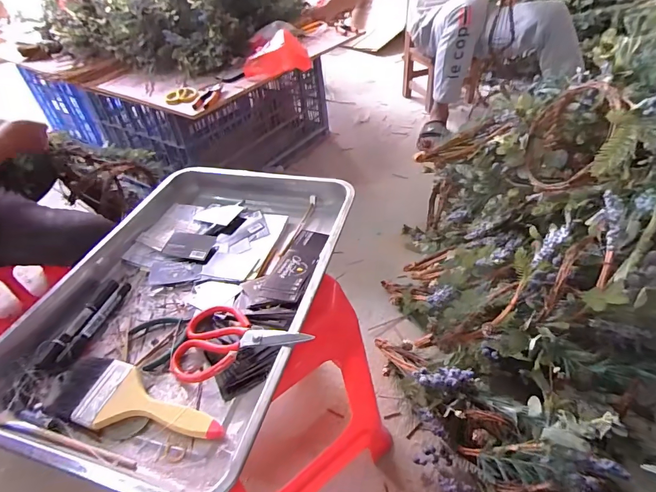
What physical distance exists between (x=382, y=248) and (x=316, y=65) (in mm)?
968

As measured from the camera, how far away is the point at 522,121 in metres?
0.827

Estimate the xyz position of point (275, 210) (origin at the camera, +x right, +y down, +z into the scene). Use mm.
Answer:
(-91, -60, 664)

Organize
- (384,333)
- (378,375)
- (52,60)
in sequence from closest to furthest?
(378,375), (384,333), (52,60)

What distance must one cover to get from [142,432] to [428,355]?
66.0cm

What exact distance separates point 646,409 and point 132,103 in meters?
1.646

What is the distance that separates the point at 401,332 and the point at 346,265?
0.287 meters

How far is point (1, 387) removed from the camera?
1.363 ft

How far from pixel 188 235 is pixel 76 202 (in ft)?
2.131

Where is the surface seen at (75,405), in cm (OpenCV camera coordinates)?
(-27.2, 17.2, 39.6)

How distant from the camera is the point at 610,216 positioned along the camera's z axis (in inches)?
23.02

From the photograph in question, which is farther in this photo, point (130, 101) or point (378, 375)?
point (130, 101)

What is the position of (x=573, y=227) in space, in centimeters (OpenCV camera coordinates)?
(48.1, -3.5, 76.1)

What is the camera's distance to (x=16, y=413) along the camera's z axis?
1.297 feet

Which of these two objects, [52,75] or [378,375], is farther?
[52,75]

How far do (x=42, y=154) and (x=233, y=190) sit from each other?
2.193ft

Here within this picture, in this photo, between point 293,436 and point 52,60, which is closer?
point 293,436

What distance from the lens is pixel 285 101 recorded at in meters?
1.647

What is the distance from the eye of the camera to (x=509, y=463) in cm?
59.2

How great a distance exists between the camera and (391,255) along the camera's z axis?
4.038ft

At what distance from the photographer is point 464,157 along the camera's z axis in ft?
3.023

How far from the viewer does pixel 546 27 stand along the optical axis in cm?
155.6

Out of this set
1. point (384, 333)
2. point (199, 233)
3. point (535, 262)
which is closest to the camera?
point (199, 233)
